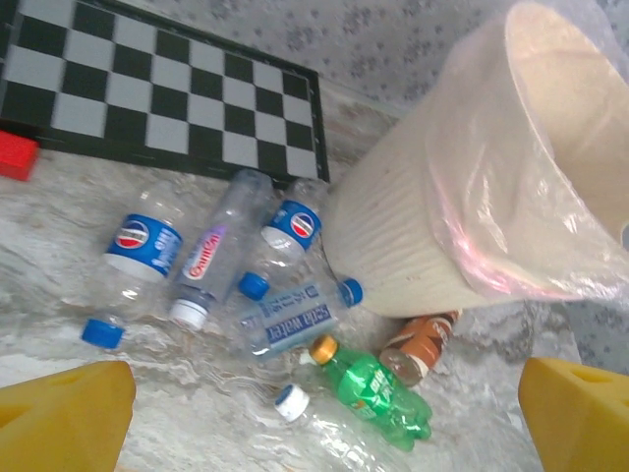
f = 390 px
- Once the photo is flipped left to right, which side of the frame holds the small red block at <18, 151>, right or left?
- Right
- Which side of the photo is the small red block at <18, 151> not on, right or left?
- Right
